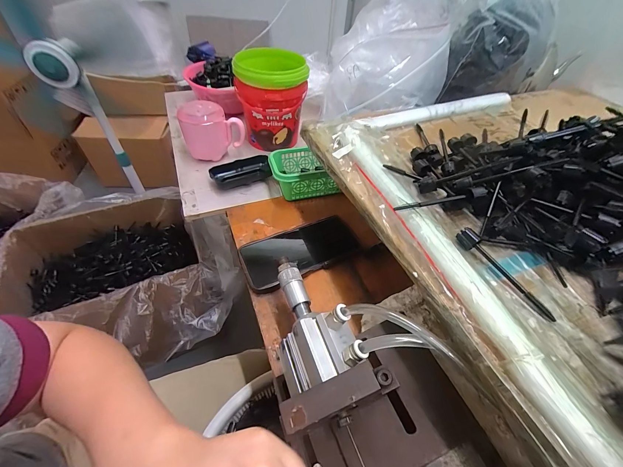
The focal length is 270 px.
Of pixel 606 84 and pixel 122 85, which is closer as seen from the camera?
pixel 606 84

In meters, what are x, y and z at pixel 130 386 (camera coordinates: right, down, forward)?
(-0.149, 0.126, 0.224)

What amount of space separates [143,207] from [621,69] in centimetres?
120.2

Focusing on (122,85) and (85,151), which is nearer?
(122,85)

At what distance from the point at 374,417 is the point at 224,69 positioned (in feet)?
2.26

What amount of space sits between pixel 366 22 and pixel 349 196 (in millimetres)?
499

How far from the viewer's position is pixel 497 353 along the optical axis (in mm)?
174

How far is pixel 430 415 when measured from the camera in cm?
22.7

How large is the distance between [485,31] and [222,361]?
2.301 ft

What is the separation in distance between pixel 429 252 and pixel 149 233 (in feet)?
2.94

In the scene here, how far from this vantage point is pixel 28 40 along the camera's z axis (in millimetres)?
657

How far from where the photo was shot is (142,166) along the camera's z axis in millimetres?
1453

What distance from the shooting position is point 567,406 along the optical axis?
0.15 m

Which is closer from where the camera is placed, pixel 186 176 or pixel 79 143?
pixel 186 176

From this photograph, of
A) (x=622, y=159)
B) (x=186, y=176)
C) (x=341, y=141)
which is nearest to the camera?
(x=622, y=159)

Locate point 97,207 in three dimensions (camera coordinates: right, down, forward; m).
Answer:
(-0.619, -0.075, 0.788)

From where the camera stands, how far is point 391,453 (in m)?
0.22

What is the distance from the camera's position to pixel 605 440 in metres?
0.14

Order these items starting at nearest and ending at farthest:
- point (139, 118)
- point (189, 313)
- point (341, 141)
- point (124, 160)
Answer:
point (341, 141) → point (189, 313) → point (124, 160) → point (139, 118)

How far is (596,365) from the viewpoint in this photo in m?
0.18

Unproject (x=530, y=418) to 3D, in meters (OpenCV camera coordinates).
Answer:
(0.125, 0.106, 0.155)

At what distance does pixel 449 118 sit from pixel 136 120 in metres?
1.45

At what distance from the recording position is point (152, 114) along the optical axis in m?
1.32
